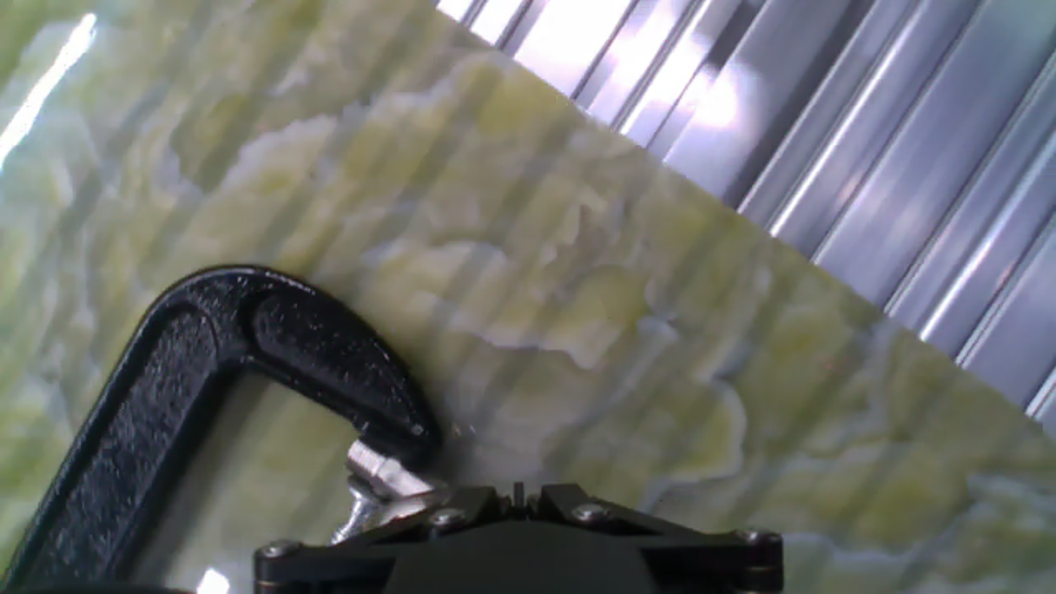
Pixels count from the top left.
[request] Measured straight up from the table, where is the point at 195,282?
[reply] The point at 195,282 is 1.7 cm above the table.
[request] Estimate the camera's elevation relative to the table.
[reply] The lens's height over the table is 33.1 cm.
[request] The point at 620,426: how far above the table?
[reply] The point at 620,426 is 0.0 cm above the table.
